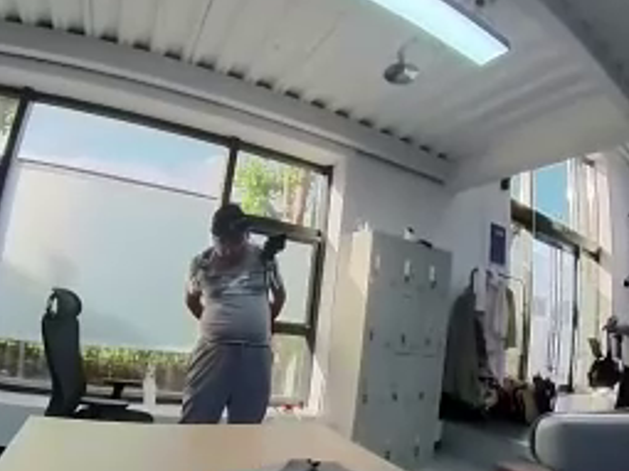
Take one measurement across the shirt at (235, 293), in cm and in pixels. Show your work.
Physical span: about 39.5 cm
Edges: (235, 262), (235, 341)
Span in pixels = 341 - 262 = 79 px
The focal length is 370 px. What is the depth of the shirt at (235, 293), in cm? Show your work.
Depth = focal length * physical span / span in pixels = 370 * 39.5 / 79 = 185.0 cm
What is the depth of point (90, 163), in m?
2.497
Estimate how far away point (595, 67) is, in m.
1.613
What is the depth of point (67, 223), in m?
2.414
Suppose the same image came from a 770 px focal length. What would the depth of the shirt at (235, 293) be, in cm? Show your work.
Depth = focal length * physical span / span in pixels = 770 * 39.5 / 79 = 385.0 cm
